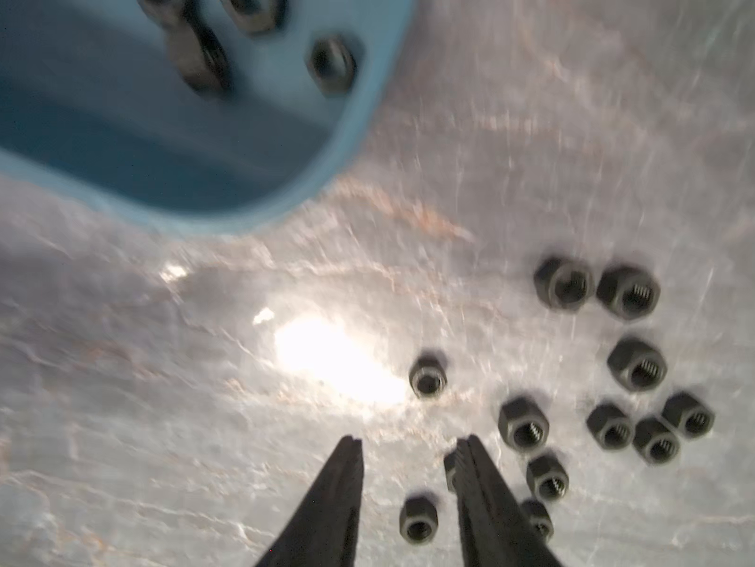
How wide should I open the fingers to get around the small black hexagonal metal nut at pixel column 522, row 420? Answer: 1.0 inches
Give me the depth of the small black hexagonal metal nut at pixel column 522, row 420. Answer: 6.6 inches
